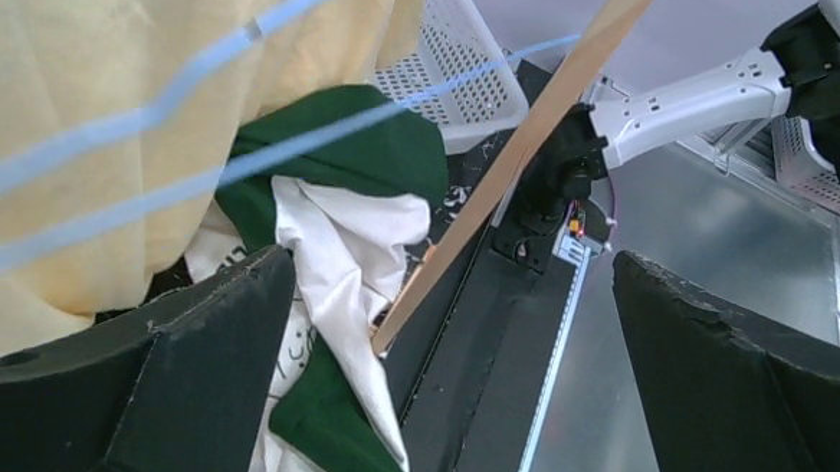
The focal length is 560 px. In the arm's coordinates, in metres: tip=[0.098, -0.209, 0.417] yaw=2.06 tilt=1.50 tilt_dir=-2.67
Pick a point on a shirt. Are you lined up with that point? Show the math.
Shirt: pixel (174, 5)
Going straight down, the gripper lands at: (309, 470)
Gap right in the picture: about -0.110 m
Gap up in the picture: about 0.122 m
Picture right, in the arm's axes = (cos(yaw), sin(yaw)) = (cos(2.06), sin(2.06)) = (-0.470, 0.883)
Picture up, in the arm's axes = (-sin(yaw), cos(yaw)) = (-0.883, -0.470)
Move = gap right * picture right + gap up * picture up = -0.110 * (-0.470, 0.883) + 0.122 * (-0.883, -0.470) = (-0.056, -0.154) m
New position = tip + move = (0.098, -0.209) + (-0.056, -0.154) = (0.042, -0.363) m
Length of the move = sqrt((-0.056)^2 + (-0.154)^2) = 0.164 m
Lined up (within 0.02 m)? 0.164 >= 0.02, so no
